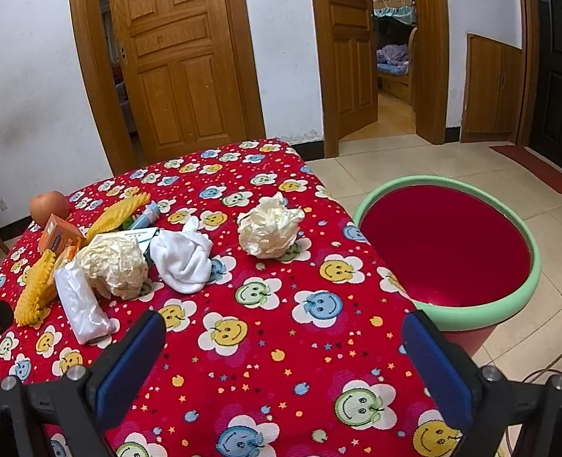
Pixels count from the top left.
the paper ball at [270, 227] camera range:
24.1 centimeters
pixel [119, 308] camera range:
22.2 centimeters
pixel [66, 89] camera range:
115.4 centimeters
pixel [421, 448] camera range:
11.2 centimeters
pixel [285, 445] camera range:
12.9 centimeters
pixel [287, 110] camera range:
155.2 centimeters
